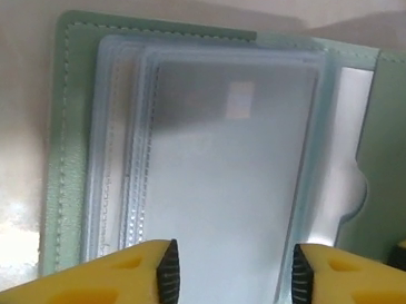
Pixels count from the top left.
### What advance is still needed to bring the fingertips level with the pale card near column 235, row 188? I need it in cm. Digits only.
4.4

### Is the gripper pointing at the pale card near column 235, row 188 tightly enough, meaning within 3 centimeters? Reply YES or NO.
YES

